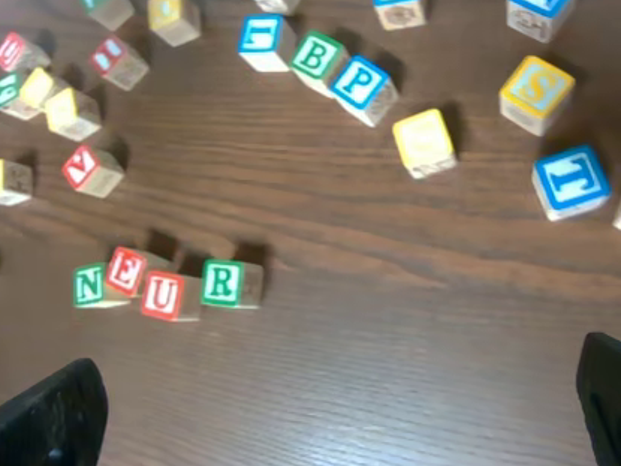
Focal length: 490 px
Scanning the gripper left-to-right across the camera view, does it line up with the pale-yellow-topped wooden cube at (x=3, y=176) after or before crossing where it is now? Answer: Before.
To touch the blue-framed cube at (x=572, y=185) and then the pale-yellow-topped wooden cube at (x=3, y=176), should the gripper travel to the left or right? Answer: Left.
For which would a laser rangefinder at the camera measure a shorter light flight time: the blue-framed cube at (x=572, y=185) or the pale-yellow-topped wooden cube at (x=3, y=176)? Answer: The blue-framed cube.
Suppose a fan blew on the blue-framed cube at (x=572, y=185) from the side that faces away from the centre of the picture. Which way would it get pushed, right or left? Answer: Left.
